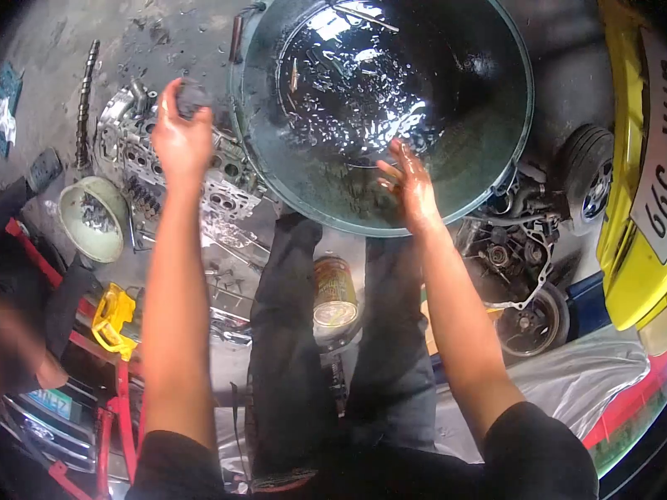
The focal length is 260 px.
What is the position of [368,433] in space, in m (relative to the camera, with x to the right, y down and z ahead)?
(0.064, 0.333, 0.377)

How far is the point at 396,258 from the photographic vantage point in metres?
0.617

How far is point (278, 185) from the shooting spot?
17.36 inches

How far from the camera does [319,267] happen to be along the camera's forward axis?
0.928 meters

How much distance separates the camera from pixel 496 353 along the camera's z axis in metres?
0.264

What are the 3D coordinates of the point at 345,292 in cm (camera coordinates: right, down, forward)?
(4.0, 13.7, 83.2)

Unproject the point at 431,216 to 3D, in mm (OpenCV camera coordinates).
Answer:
(137, -48, 340)

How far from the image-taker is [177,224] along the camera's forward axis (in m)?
0.238

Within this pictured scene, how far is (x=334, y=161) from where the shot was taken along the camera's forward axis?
0.639 metres

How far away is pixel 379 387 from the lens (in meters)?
0.417

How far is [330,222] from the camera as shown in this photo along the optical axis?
49.4 cm

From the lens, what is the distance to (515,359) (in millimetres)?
1008
